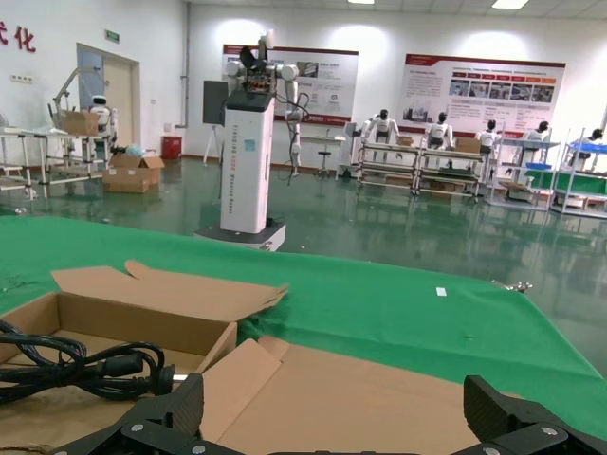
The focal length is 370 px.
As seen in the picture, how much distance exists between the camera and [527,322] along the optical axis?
0.60 meters

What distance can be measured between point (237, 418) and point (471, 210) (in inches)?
212.06

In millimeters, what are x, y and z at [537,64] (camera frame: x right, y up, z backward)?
(3698, 2632, -5862)

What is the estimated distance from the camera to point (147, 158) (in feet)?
16.59

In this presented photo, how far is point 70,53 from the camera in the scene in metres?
5.10

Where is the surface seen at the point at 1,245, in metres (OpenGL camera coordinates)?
(-0.618, -0.031, -0.746)

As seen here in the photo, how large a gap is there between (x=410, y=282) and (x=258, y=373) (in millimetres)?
425

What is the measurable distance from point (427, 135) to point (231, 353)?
6312mm

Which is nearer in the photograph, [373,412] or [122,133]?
[373,412]

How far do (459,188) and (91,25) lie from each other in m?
6.08

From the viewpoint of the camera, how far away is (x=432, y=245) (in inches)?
143.61

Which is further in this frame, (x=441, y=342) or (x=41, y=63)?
(x=41, y=63)

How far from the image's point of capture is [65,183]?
4.89m

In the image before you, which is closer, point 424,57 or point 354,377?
point 354,377

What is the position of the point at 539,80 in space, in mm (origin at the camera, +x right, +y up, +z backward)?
(3753, 2406, -5902)

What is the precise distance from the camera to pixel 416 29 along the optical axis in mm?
6079

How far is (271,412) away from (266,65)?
2582mm

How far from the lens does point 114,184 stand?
4.83m

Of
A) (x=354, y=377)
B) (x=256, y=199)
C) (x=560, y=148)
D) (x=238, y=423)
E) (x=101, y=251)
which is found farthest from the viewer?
(x=560, y=148)

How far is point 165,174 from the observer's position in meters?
5.96

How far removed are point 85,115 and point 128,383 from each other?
523.6 centimetres

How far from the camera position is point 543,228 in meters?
4.50

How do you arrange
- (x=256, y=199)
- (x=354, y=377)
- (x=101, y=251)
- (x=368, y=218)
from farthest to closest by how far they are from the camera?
(x=368, y=218) > (x=256, y=199) > (x=101, y=251) > (x=354, y=377)
